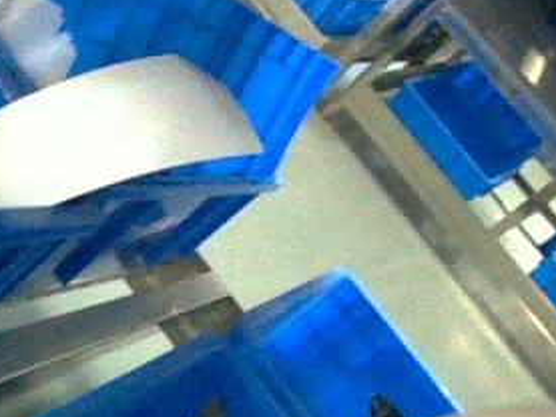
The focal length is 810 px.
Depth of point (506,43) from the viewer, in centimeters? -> Around 78.3 centimeters
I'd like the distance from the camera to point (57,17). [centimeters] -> Around 66.1 centimeters
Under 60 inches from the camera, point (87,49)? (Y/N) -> Y
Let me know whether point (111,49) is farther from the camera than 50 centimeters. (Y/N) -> Y
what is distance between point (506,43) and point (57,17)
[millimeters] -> Around 415 millimeters
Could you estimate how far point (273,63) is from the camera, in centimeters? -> Around 70.4 centimeters
